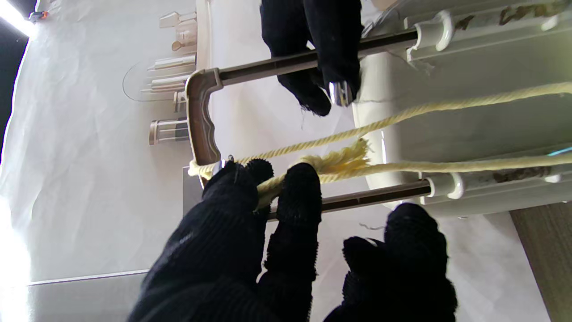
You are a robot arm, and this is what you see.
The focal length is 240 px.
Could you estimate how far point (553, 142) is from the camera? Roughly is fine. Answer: About 18 cm
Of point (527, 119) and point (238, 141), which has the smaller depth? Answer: Point (527, 119)
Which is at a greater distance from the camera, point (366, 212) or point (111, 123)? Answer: Point (111, 123)
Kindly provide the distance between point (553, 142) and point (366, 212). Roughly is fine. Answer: About 28 cm
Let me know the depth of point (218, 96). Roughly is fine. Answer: About 56 cm
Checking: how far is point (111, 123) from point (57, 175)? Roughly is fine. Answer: About 18 cm
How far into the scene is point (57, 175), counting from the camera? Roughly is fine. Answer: About 60 cm
